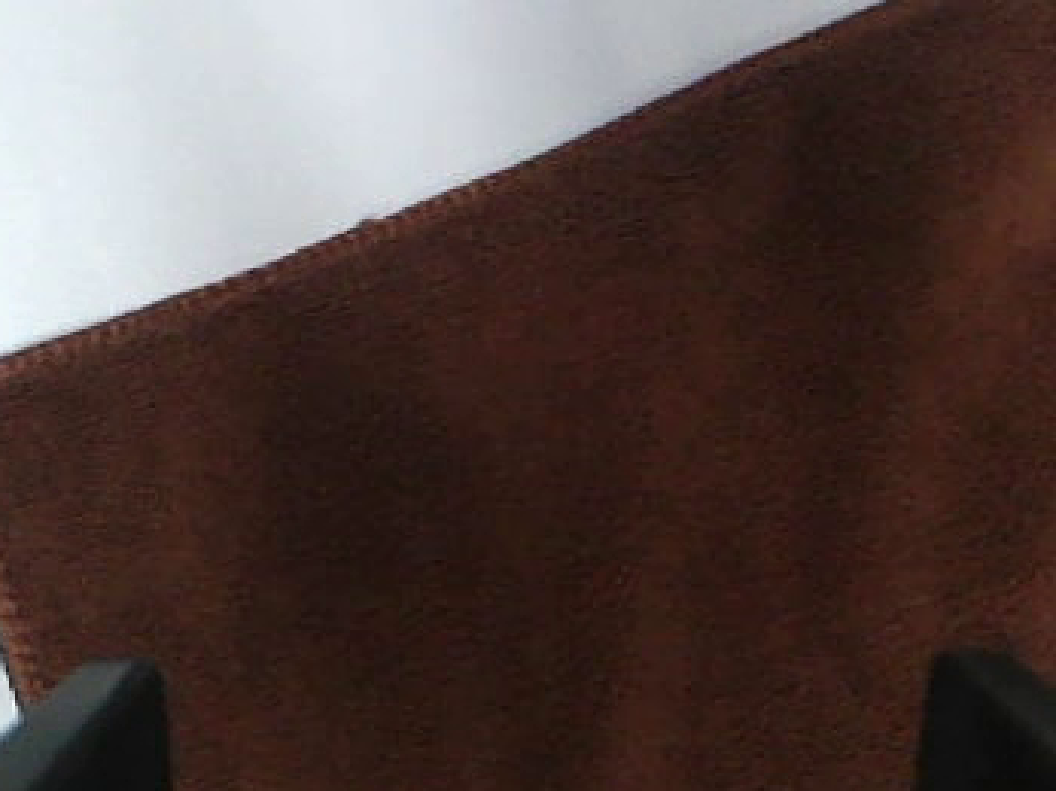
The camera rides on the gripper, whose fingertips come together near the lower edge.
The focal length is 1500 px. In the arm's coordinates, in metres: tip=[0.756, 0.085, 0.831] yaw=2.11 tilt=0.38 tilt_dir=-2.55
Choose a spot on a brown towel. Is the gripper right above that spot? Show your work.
Brown towel: pixel (1054, 314)
Spot straight below the gripper: (538, 596)
Gap right in the image: about 0.076 m
Gap up in the image: about 0.043 m
Image right, in the arm's axes = (cos(yaw), sin(yaw)) = (cos(2.11), sin(2.11)) = (-0.513, 0.858)
Image up, in the arm's axes = (-sin(yaw), cos(yaw)) = (-0.858, -0.513)
Move = gap right * image right + gap up * image up = 0.076 * (-0.513, 0.858) + 0.043 * (-0.858, -0.513) = (-0.076, 0.043) m
New position = tip + move = (0.756, 0.085) + (-0.076, 0.043) = (0.680, 0.128) m
Length of the move = sqrt((-0.076)^2 + 0.043^2) = 0.087 m
Lined up (within 0.02 m)? 0.087 >= 0.02, so no
